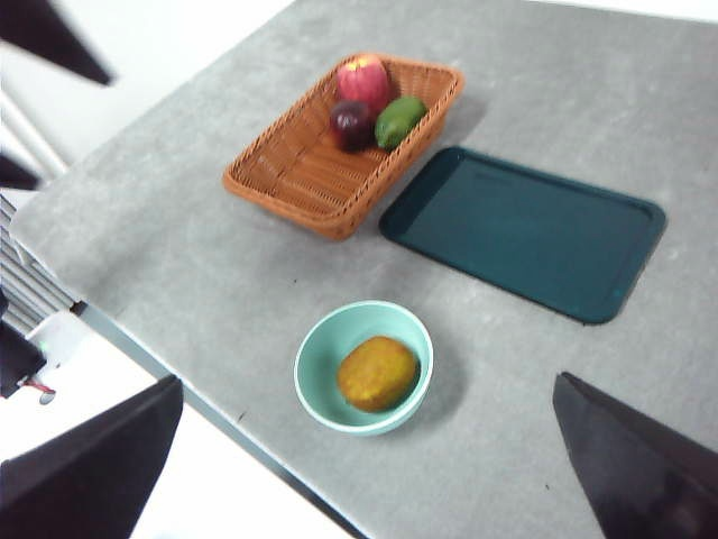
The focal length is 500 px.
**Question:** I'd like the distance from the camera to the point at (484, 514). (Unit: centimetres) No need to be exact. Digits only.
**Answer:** 39

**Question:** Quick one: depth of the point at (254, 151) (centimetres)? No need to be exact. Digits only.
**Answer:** 63

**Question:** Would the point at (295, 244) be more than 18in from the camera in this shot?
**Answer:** Yes

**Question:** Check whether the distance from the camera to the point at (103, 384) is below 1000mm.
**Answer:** Yes

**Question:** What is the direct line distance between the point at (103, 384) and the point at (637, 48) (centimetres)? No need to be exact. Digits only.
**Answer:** 78

